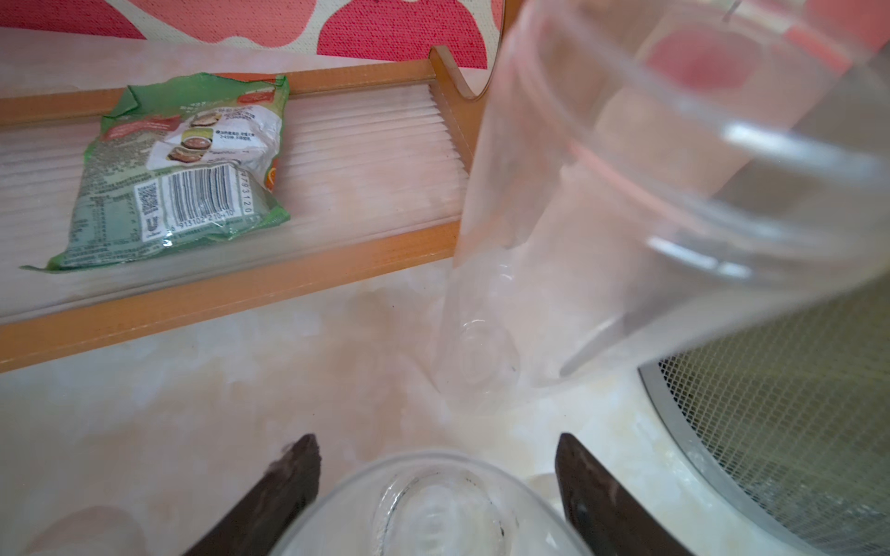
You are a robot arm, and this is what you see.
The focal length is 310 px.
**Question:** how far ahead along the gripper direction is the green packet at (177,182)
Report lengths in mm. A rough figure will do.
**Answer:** Something like 109 millimeters.

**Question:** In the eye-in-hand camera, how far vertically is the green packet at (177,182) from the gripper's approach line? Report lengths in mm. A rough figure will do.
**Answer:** Estimate: 53 millimeters up.

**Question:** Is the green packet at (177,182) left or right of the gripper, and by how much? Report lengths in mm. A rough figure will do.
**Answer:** Just about 141 millimeters to the left.

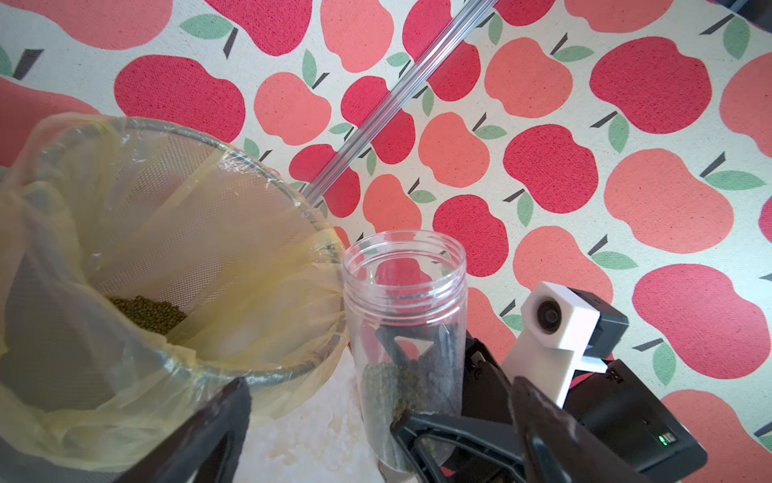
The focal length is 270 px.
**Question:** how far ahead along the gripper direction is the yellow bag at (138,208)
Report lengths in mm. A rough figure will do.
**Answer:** Something like 177 millimeters.

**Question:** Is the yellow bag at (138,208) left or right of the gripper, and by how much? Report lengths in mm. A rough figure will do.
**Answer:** Just about 230 millimeters to the left.

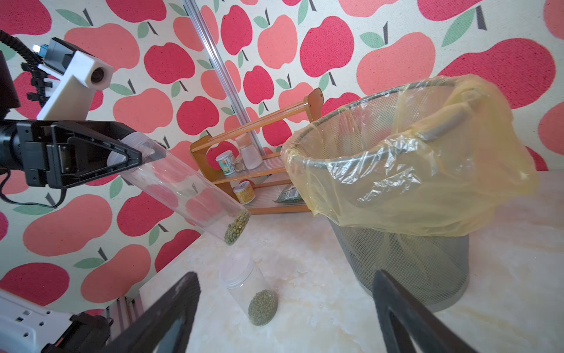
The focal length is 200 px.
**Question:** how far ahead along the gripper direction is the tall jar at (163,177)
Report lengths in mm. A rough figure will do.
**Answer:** Something like 140 millimeters.

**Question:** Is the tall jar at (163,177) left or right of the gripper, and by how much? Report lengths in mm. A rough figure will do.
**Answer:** Just about 143 millimeters to the left.

